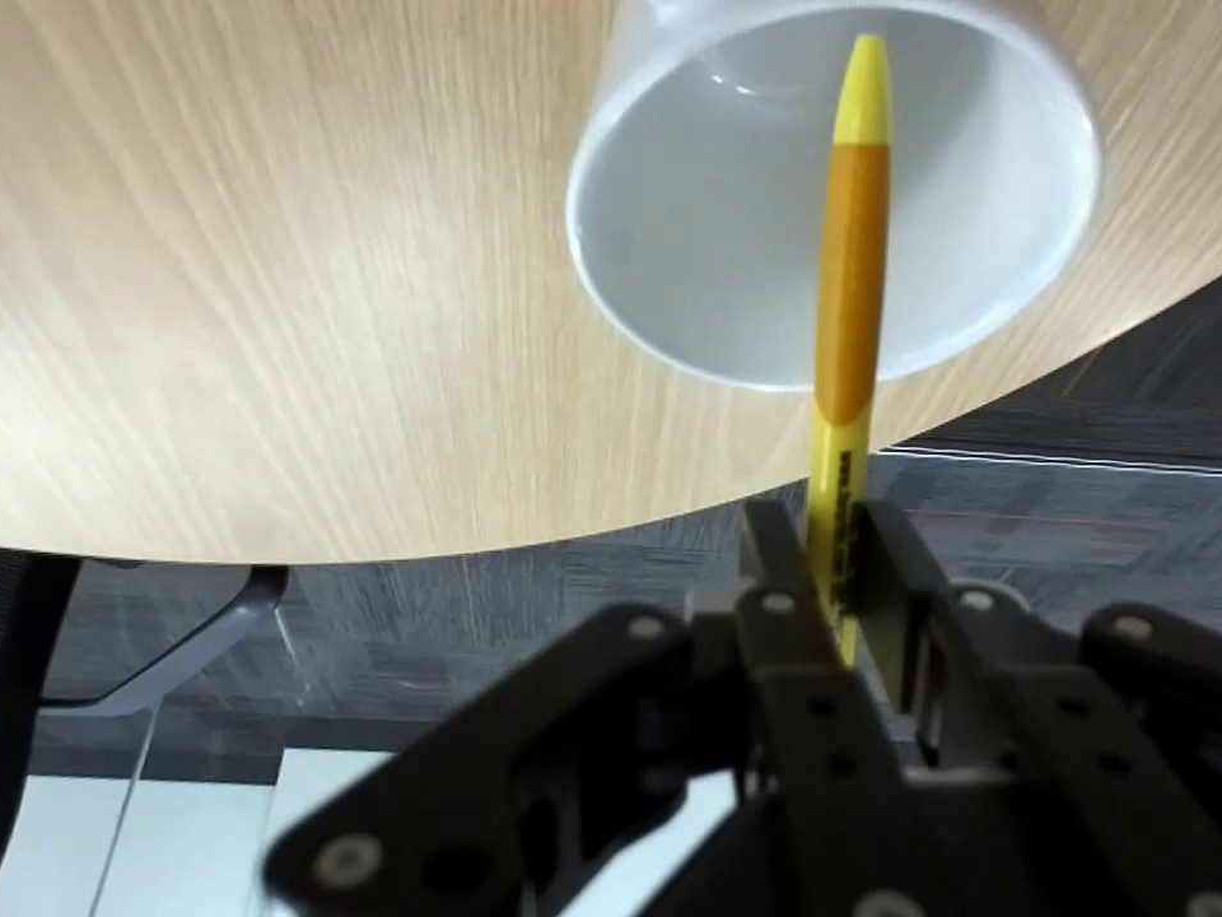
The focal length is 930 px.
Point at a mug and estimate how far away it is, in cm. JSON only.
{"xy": [702, 154], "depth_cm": 25.8}
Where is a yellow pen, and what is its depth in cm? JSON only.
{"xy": [861, 154], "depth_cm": 13.6}
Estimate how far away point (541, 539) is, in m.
0.46
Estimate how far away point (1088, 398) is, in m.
1.50
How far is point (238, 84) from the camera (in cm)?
24.6
